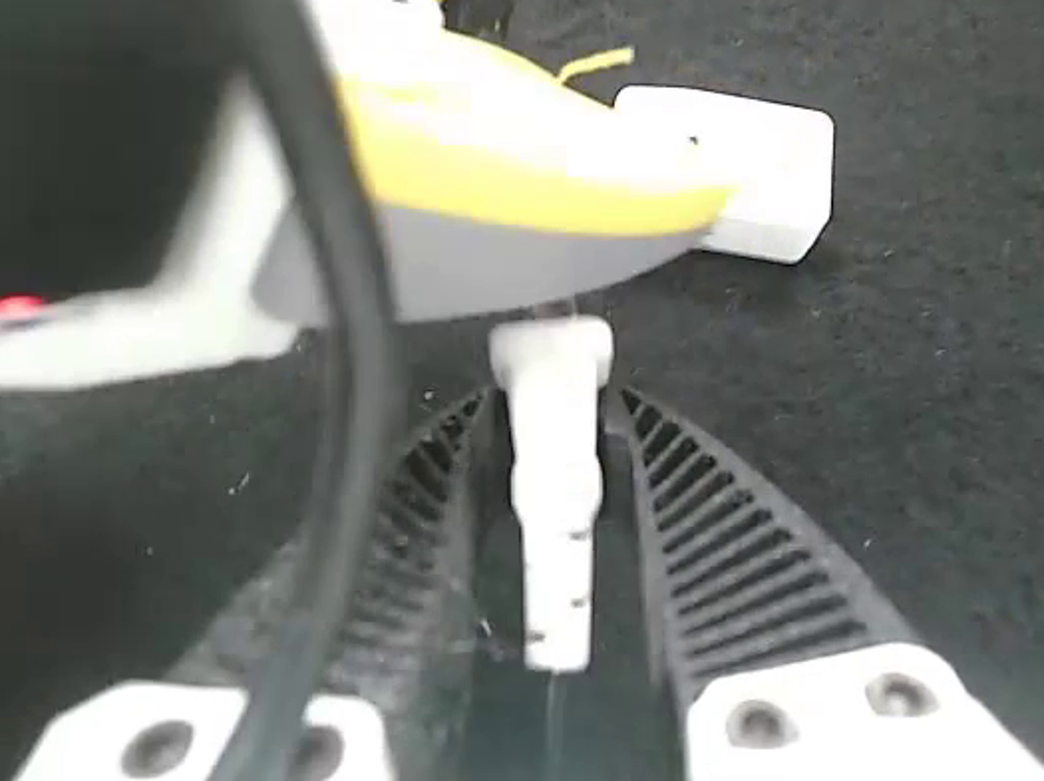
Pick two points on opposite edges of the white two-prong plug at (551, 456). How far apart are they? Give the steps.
Actual size ≈ 4.5 cm
Edge pixels: (551, 318), (551, 670)
Apparent size = 670 - 318 = 352 px
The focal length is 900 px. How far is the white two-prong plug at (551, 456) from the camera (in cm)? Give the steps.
Depth = focal length * actual size / apparent size = 900 * 4.5 / 352 = 11.5 cm
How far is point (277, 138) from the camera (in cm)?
6.9
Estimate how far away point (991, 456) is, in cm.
20.0
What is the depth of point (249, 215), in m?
0.08
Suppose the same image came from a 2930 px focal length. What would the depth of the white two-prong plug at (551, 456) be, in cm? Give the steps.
Depth = focal length * actual size / apparent size = 2930 * 4.5 / 352 = 37.5 cm
